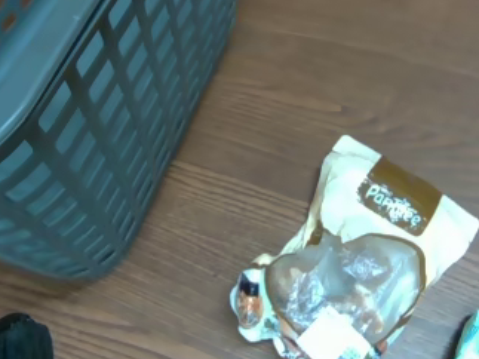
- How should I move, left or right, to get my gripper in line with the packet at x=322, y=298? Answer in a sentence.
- The packet at x=322, y=298 is positioned to the gripper's right.
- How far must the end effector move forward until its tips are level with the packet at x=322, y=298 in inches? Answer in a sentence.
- Counting only the direction the gripper points, the packet at x=322, y=298 is ahead of the jaw tips by 9.1 inches.
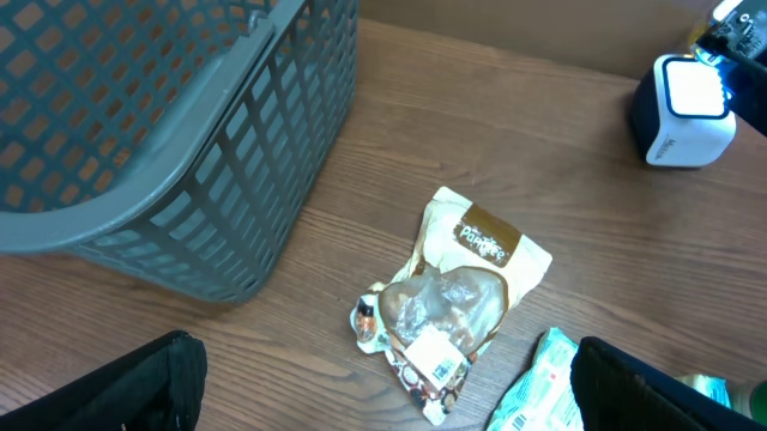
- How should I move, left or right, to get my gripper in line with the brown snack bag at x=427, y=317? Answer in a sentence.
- The brown snack bag is positioned to the gripper's right.
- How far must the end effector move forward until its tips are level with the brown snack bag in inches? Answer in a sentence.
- Counting only the direction the gripper points, the brown snack bag is ahead of the jaw tips by 9.2 inches.
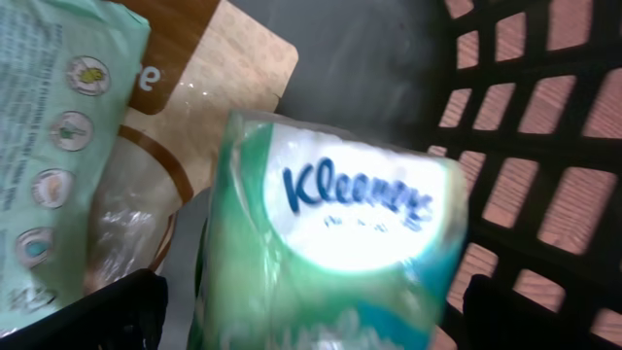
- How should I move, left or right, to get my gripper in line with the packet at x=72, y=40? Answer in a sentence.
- The packet at x=72, y=40 is positioned to the gripper's left.
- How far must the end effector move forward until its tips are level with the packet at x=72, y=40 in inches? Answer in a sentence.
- Counting only the direction the gripper points, the packet at x=72, y=40 is ahead of the jaw tips by 1.6 inches.
